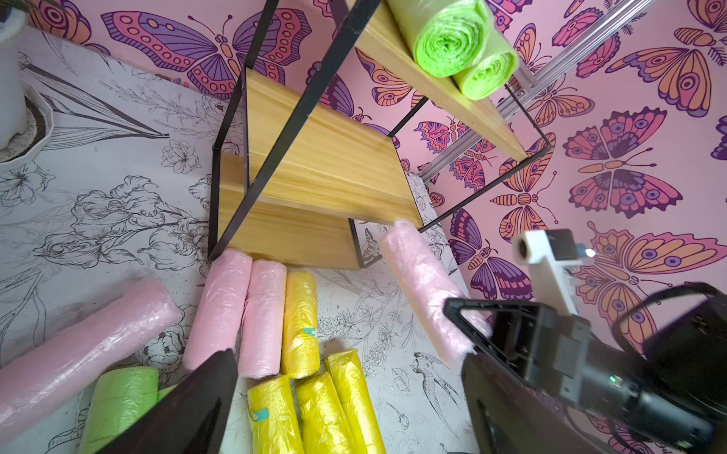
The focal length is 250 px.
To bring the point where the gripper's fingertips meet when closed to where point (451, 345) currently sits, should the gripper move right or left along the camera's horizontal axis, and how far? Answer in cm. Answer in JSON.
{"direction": "right", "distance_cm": 9.7}

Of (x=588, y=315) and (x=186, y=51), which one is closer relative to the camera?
(x=186, y=51)

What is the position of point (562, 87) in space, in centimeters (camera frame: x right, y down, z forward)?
(56.8, -33.9, 68.3)

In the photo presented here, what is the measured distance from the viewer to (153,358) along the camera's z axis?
11.27 inches

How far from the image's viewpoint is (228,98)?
1.850 feet

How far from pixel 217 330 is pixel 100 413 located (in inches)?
4.17

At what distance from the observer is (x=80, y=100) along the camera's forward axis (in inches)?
14.48

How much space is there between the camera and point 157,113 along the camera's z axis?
43.3 centimetres

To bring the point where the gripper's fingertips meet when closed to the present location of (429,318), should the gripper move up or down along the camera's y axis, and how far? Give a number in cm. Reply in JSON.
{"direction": "down", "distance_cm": 4.2}

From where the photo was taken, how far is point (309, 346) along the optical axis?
13.82 inches

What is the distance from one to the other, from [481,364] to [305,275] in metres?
0.323

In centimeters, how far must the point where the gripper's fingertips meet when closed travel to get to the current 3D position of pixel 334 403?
29.5

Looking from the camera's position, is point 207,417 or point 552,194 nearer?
point 207,417

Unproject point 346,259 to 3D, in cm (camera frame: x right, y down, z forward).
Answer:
(-1.1, 7.1, 51.9)

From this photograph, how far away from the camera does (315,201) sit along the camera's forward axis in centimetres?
30.6

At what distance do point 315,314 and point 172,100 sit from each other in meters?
0.441

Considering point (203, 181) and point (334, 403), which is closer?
point (334, 403)

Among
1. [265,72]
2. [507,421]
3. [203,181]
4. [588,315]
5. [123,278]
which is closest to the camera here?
[507,421]

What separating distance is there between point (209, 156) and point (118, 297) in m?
0.250

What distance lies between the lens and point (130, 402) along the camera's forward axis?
0.229m

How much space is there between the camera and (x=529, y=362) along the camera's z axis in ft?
0.699

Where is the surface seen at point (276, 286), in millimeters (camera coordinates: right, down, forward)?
(-107, 86, 362)

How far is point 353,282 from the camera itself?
20.28 inches

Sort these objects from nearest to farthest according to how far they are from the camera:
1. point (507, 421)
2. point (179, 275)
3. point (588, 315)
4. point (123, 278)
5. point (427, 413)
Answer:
point (507, 421), point (123, 278), point (179, 275), point (427, 413), point (588, 315)

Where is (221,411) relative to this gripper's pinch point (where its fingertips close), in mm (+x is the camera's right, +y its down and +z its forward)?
(-44, 10, -8)

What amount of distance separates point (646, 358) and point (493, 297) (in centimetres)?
58.0

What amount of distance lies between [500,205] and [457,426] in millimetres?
564
